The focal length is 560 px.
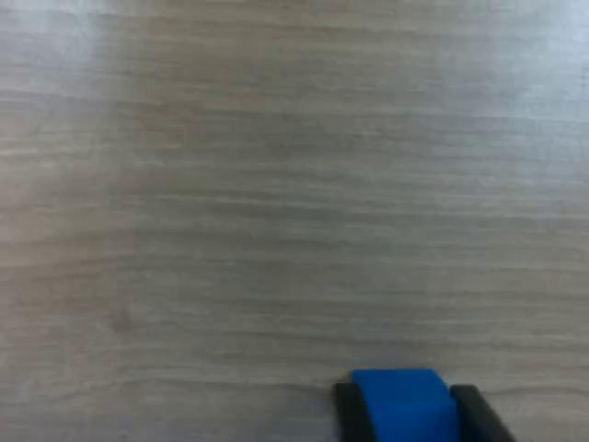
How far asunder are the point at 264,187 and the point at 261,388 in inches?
2.42

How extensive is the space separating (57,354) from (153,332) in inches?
1.12

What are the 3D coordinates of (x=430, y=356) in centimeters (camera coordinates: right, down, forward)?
(4.2, 4.1, 17.5)

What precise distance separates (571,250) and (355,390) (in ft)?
0.264

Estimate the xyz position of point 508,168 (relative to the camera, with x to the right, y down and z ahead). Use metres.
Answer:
(0.065, -0.016, 0.171)

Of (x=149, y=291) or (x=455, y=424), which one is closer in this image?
(x=455, y=424)

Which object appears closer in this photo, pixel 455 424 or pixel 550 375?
pixel 455 424

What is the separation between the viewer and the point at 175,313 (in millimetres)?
169

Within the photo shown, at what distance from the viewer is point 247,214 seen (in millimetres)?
168

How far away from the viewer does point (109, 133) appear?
6.44 inches

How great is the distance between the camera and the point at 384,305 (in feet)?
0.566

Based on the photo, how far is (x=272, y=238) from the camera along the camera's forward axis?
0.169m

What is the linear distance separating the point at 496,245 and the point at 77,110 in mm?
130

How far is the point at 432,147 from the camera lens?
0.556 feet

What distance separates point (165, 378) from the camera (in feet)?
0.560

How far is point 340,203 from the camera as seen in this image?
16.9cm

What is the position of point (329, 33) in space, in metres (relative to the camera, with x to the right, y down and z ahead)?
(0.011, -0.055, 0.165)

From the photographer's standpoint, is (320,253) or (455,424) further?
(320,253)

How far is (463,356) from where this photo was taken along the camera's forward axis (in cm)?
17.5

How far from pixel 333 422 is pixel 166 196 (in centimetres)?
8.6

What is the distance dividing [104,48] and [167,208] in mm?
49
